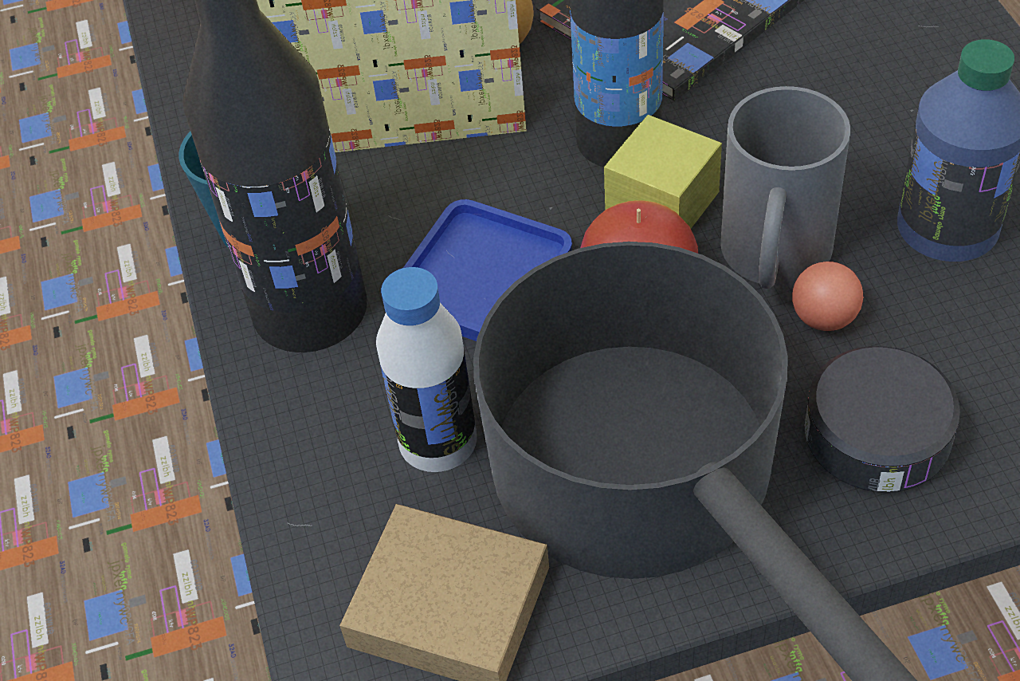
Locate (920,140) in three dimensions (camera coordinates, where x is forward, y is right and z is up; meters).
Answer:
(0.904, 0.251, 0.122)

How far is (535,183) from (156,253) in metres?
1.399

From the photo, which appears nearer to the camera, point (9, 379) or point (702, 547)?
point (702, 547)

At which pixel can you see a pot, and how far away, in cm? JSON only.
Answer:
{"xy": [646, 410], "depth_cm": 89.2}

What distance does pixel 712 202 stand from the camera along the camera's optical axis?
3.284 ft

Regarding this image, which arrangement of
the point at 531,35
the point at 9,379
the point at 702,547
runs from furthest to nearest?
the point at 9,379 > the point at 531,35 > the point at 702,547

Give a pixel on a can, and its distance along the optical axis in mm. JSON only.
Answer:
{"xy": [881, 419], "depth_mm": 839}

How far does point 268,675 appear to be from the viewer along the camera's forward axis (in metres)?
1.840

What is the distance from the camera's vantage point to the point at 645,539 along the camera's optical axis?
791 millimetres

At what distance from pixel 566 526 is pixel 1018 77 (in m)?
0.509

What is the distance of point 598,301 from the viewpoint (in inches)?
35.00

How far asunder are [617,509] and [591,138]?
1.097 ft

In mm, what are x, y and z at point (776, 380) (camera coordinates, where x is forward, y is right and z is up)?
(818, 147, -22)

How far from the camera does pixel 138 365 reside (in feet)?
7.103

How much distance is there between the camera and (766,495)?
0.854 m

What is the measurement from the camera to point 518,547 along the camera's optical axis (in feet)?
2.668

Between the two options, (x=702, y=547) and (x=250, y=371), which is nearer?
(x=702, y=547)

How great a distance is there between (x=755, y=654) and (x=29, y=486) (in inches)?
39.72

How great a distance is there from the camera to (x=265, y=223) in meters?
0.851
